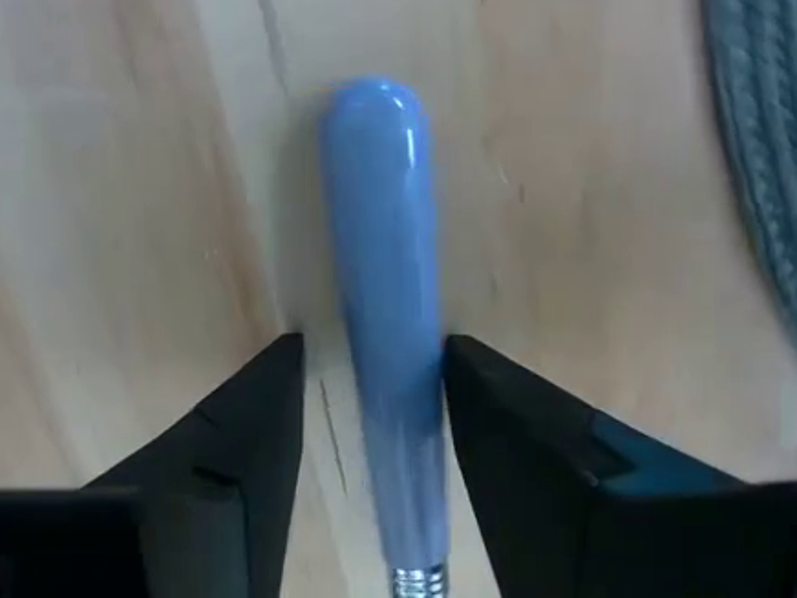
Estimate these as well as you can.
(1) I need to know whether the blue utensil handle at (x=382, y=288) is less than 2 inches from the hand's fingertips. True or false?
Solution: True
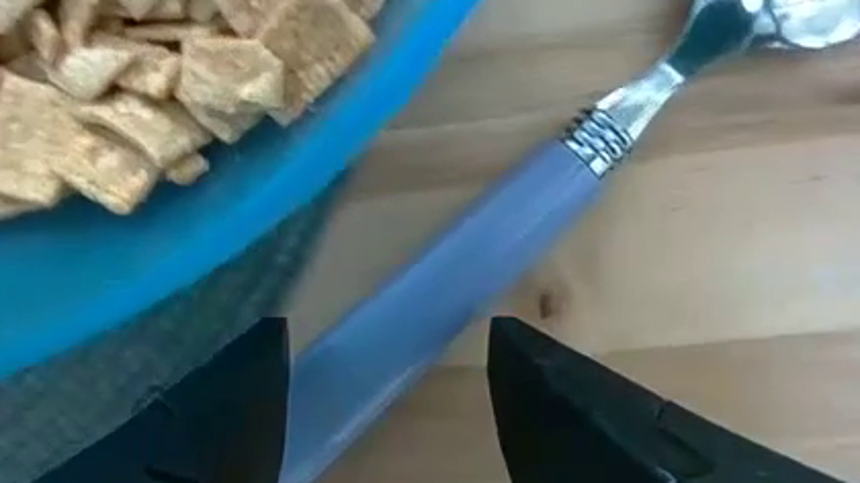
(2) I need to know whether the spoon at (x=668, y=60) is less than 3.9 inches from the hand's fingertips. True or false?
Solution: True
